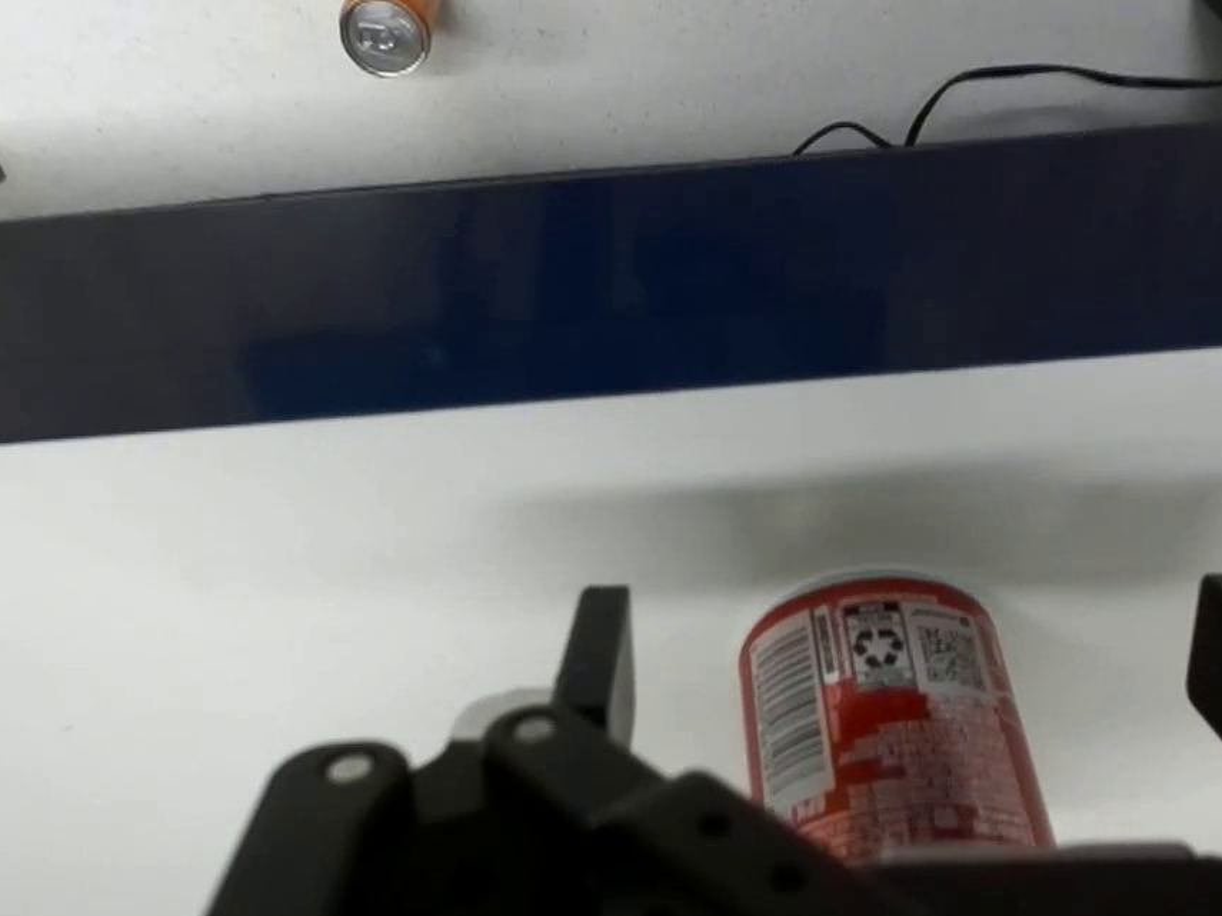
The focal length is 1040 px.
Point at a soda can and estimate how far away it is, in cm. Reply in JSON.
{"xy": [892, 728], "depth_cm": 19.0}
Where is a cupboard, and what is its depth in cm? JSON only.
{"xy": [220, 602], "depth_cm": 21.2}
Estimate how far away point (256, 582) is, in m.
0.21
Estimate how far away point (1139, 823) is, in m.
0.30
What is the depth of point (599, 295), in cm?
19.8
